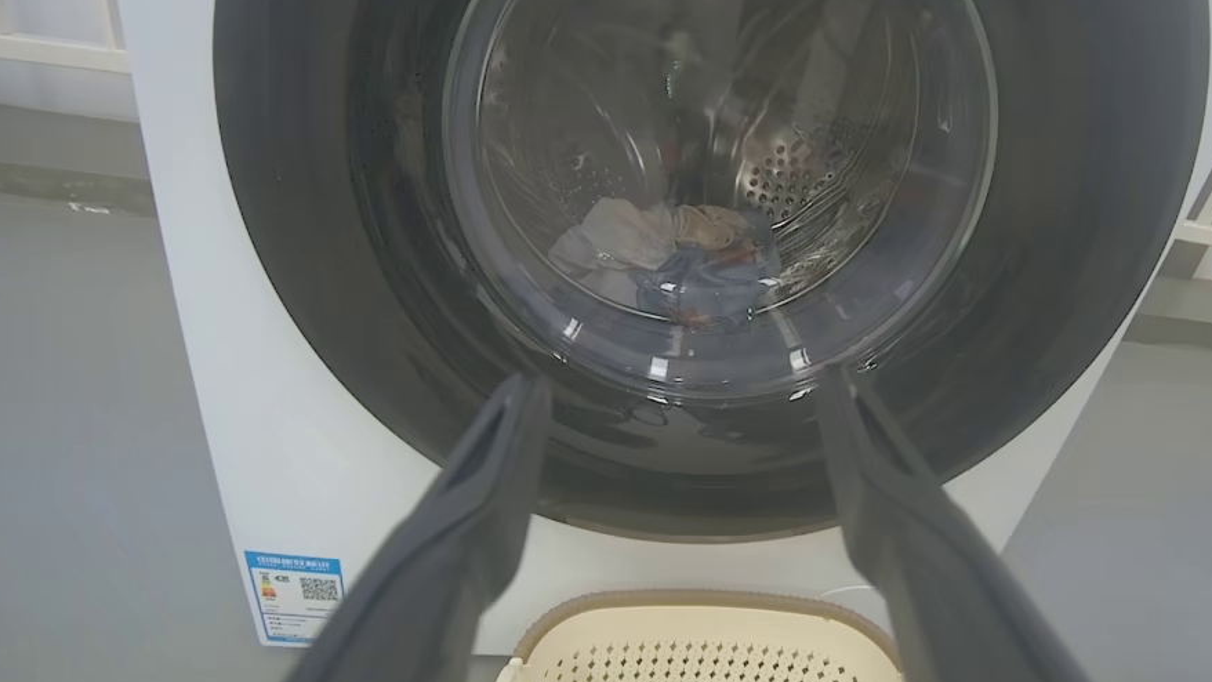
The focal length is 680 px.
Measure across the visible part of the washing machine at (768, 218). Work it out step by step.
True span ≈ 53.7 cm
Endpoints: (160, 218), (1176, 218)
Apparent span = 1176 - 160 = 1016 px
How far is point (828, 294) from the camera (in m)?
0.436
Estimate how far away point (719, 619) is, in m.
0.497
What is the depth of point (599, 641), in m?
0.484
